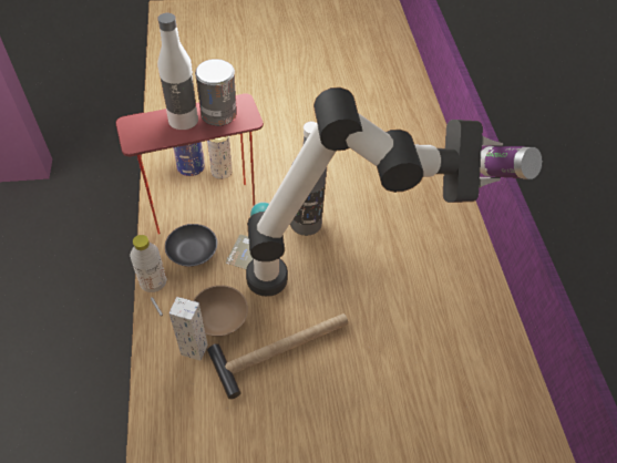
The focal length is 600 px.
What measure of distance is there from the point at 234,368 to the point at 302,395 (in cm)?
14.3

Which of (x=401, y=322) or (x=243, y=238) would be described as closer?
(x=401, y=322)

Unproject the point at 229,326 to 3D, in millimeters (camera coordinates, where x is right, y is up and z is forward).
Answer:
(-162, -195, 1239)

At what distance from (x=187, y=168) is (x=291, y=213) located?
1.507ft

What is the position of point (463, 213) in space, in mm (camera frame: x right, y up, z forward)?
(371, 44, 1452)

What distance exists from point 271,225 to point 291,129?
54.4cm

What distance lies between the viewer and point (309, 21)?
1.900m

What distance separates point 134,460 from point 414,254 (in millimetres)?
724

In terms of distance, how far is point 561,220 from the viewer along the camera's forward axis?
251.4 centimetres

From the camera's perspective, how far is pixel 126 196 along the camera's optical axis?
2.499 metres

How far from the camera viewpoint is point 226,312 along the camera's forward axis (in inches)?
49.49

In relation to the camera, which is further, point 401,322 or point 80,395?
point 80,395

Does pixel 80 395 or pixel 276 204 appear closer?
pixel 276 204

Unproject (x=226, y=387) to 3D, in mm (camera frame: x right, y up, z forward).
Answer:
(-155, -295, 1139)

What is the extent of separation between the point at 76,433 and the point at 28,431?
0.509 feet

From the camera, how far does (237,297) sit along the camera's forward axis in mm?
1261

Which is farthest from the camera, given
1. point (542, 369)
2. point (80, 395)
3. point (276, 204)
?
point (80, 395)

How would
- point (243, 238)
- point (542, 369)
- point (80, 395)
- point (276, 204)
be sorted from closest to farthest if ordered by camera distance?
point (276, 204), point (542, 369), point (243, 238), point (80, 395)

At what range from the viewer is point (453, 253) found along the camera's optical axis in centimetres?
138.0

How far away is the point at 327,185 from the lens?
148.8 centimetres

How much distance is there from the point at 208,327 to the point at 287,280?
0.643 feet

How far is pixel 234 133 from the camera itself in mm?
1202

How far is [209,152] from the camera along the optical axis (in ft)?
4.661
